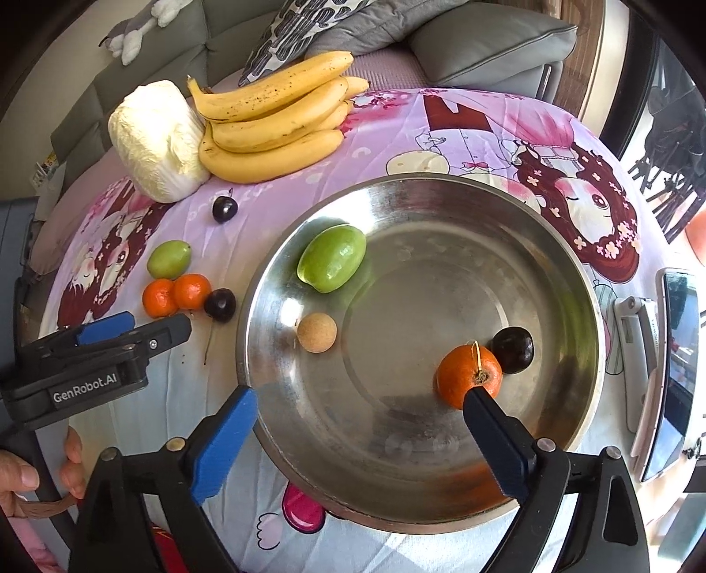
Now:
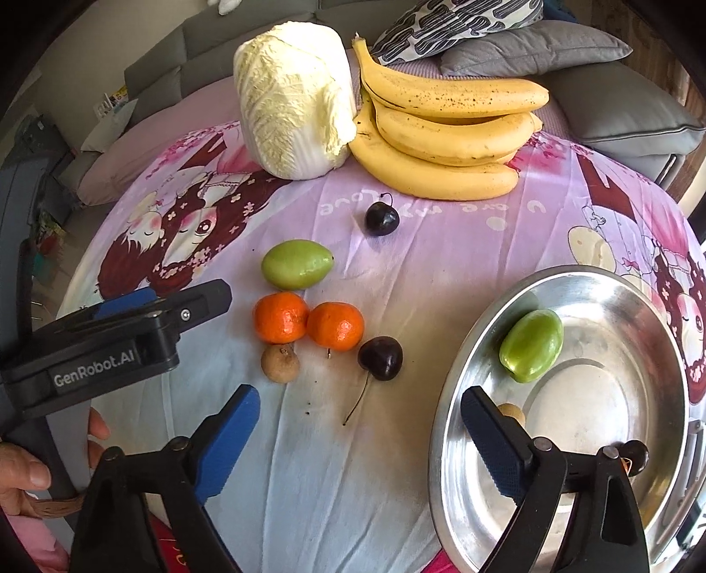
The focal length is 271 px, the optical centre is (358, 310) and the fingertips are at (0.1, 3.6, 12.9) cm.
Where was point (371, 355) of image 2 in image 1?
[209, 304]
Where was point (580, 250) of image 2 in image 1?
[400, 169]
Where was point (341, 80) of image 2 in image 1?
[179, 117]
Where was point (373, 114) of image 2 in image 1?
[212, 132]
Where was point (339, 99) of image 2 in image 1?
[178, 132]
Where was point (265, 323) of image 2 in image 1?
[148, 304]
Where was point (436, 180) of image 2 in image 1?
[264, 164]
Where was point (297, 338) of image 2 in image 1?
[171, 309]
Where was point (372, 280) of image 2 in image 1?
[219, 254]
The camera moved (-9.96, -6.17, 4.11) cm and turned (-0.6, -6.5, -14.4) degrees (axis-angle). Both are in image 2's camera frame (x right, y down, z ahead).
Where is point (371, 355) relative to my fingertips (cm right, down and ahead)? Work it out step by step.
Match in image 1: (209, 304)
Lens distortion: too large to triangulate
Depth: about 16.5 cm
Right of the camera = (x - centre x) * depth / focal length = (371 - 358) * 16.5 / 271 = 0.8 cm
Down from the camera = (y - centre y) * depth / focal length = (355 - 310) * 16.5 / 271 = 2.7 cm
From the fingertips = (right, down, depth) - fingertips = (0.8, 2.7, 16.5) - (0.1, 3.6, 12.9) = (0.7, -0.9, 3.6) cm
Between the fingers? no
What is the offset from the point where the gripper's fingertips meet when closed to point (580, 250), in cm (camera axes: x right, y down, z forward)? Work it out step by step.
Match in image 1: (400, 169)
Lens distortion: too large to triangulate
Depth: about 17.5 cm
Right of the camera: about 19.7 cm
Down from the camera: about -5.4 cm
From the fingertips = (right, down, depth) - fingertips = (19.7, -5.4, 17.5) - (0.1, 3.6, 12.9) = (19.6, -9.0, 4.6) cm
Between the fingers? no
